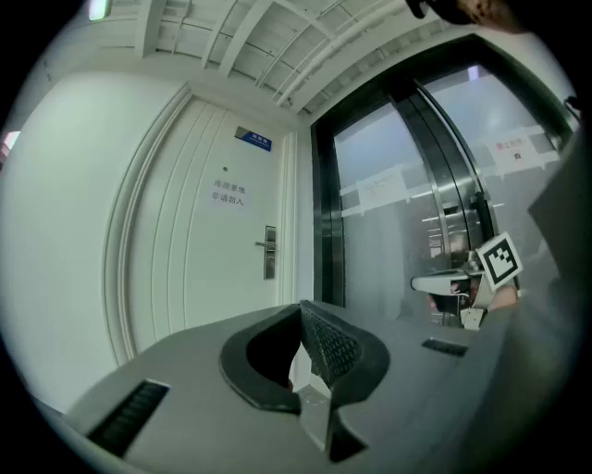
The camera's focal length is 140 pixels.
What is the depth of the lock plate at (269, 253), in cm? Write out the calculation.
Real span ≈ 33.4 cm
Edge pixels: (265, 226), (265, 279)
Apparent span = 279 - 226 = 53 px
Distance = focal length × real span / apparent span = 140 × 33.4 / 53 = 88.2 cm
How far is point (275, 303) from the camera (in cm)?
83.5
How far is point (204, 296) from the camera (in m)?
0.589
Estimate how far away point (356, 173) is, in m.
1.030
